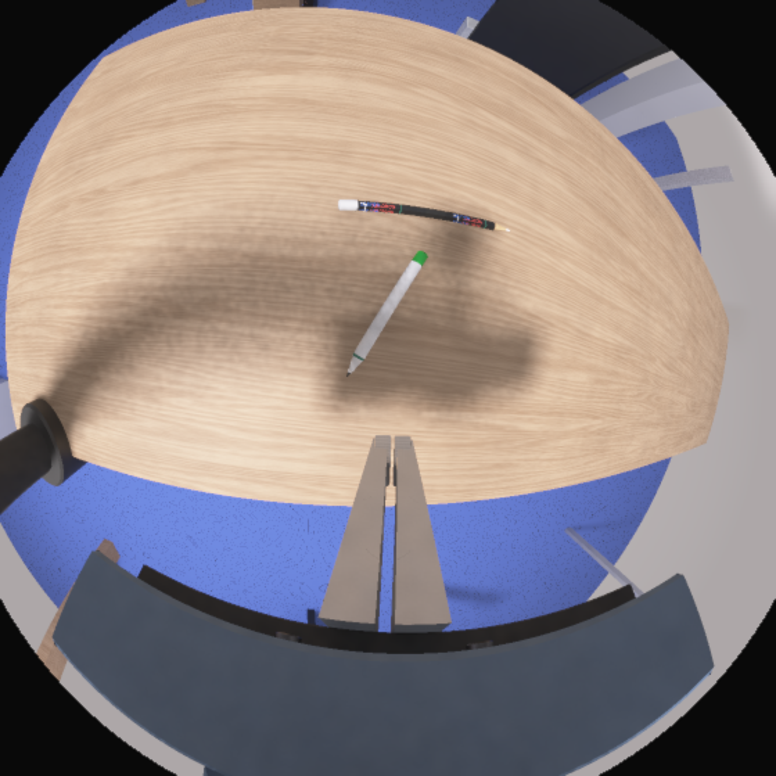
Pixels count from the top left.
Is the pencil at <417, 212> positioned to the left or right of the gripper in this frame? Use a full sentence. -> The side of the gripper that the pencil at <417, 212> is on is the right.
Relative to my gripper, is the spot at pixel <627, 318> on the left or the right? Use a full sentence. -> Relative to my fingers, the spot at pixel <627, 318> is on my right.
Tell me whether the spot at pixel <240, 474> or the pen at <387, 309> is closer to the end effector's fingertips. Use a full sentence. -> If you compare the spot at pixel <240, 474> and the pen at <387, 309>, the one nearest the gripper jaws is the pen at <387, 309>.
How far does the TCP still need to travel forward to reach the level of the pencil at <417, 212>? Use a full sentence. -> The remaining forward travel before the fingers are even with the pencil at <417, 212> is 113 millimetres.
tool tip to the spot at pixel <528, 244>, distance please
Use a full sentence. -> Distance from the claw tips to the spot at pixel <528, 244> is estimated at 196 millimetres.
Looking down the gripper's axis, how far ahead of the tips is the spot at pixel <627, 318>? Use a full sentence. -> The axial distance from the jaws to the spot at pixel <627, 318> is 174 millimetres.
